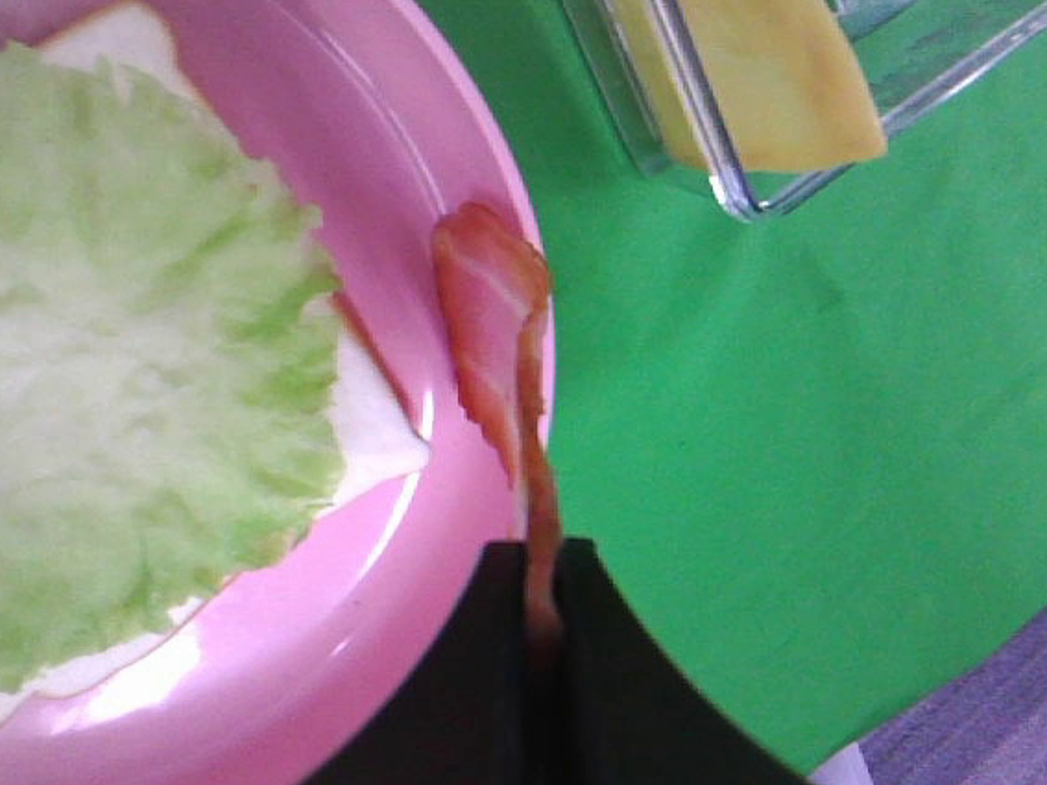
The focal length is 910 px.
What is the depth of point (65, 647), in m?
0.178
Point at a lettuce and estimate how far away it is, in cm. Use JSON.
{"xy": [141, 451], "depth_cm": 17.4}
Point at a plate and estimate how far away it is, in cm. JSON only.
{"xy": [318, 60], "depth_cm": 18.6}
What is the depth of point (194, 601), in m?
0.187
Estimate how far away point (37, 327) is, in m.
0.163
